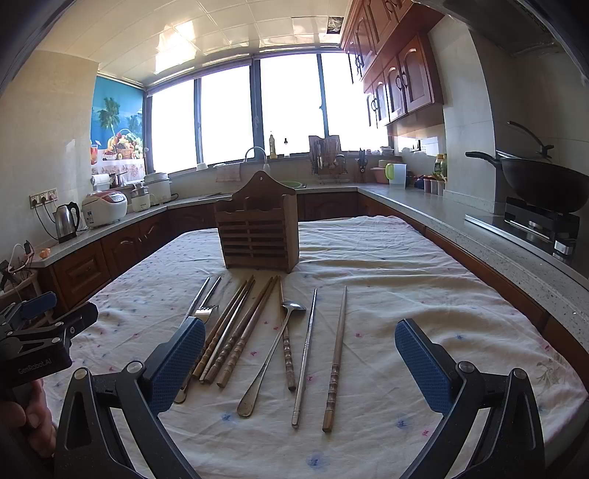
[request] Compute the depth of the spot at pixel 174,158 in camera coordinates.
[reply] 82.9 inches.
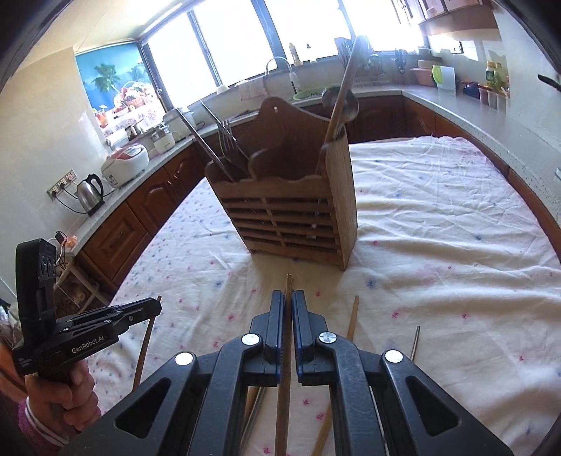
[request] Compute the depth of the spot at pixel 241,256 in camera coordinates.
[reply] 12.1 inches.
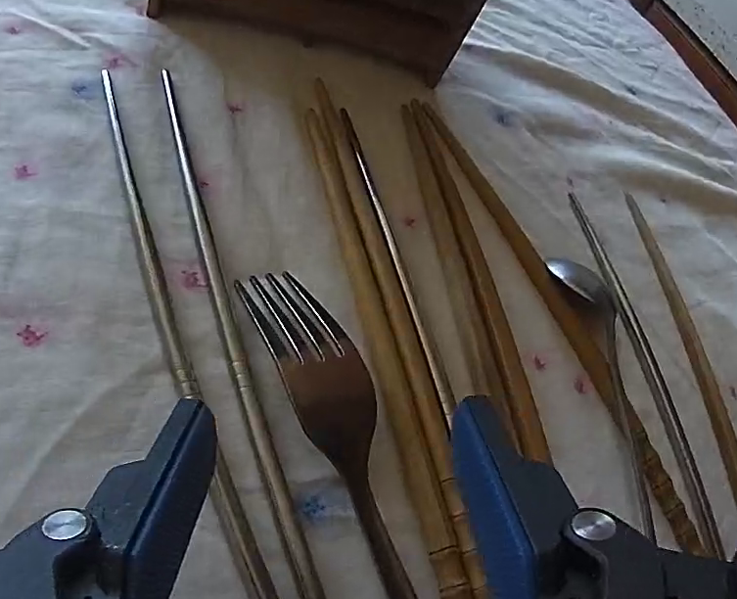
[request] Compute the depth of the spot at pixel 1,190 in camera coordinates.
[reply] 6.2 inches.
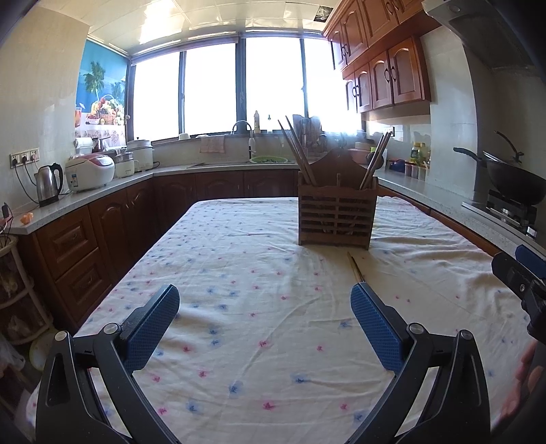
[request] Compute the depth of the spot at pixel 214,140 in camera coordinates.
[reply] 73.6 inches.
